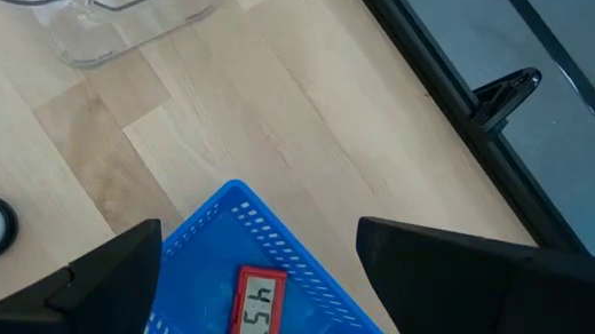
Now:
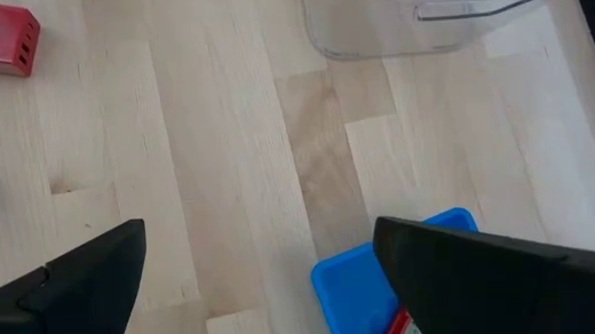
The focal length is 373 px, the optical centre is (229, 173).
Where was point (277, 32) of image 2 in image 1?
[17, 60]
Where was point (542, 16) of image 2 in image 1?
out of view
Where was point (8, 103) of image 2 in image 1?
out of view
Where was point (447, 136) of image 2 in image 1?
[231, 102]
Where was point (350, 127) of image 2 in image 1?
[129, 130]
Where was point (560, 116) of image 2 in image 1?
[328, 43]
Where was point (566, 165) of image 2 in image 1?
[349, 88]
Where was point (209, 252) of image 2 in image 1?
hidden
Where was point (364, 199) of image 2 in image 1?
[168, 196]
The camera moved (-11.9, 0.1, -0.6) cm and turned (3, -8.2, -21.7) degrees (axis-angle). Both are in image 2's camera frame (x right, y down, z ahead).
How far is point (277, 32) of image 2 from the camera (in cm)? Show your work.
Same point in image 1: (17, 60)
Lens distortion: small
Corrected for the turn = (17, 60) rotated by (-3, 8.2, 21.7) degrees = (132, 31)
Shift in x = 132 - 277 = -145 px
Pixels from centre = 132 - 229 = -97 px
Depth = (focal length * move right - pixels from centre * move ahead) / shift = (373 * (-11.9) - (-97) * (-0.6)) / (-145) = (-4438.7 - 58.2) / (-145) = -4496.9 / (-145) = 31.0 cm
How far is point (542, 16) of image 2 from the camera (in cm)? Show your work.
Same point in image 1: out of view, so can't triangulate
Depth by eye: about 32.5 cm
